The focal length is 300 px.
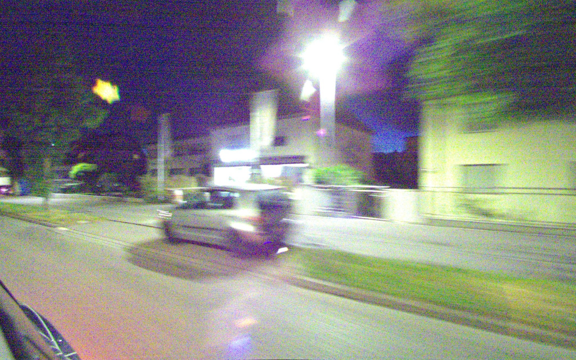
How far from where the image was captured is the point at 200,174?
31.7 metres

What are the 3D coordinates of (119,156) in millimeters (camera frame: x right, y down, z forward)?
(-28476, -3824, 51931)

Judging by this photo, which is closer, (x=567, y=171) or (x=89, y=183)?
(x=567, y=171)

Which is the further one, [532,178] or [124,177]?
[124,177]

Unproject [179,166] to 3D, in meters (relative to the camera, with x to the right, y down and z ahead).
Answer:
(-11.69, -1.40, 33.80)

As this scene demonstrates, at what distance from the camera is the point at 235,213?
5982 mm

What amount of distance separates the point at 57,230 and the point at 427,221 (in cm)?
1220

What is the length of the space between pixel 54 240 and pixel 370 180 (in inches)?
598

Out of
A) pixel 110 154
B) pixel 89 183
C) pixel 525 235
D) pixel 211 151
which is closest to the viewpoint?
pixel 525 235

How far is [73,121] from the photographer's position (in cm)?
1357

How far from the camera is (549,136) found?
12.6m

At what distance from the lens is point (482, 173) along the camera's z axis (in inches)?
557

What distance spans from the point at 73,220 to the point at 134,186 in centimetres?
3566

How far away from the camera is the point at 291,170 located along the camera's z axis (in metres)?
53.3

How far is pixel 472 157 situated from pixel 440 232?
8.08 meters

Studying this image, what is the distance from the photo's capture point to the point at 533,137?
12.9 metres

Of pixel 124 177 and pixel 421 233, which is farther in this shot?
pixel 124 177

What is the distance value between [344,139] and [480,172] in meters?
10.5

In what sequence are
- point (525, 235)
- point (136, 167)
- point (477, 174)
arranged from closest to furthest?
point (525, 235)
point (477, 174)
point (136, 167)

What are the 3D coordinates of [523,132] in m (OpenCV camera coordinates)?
(10.50, -1.96, 13.09)

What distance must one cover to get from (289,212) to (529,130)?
41.6ft

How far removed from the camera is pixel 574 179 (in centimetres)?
1215

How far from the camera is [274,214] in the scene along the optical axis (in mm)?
6050
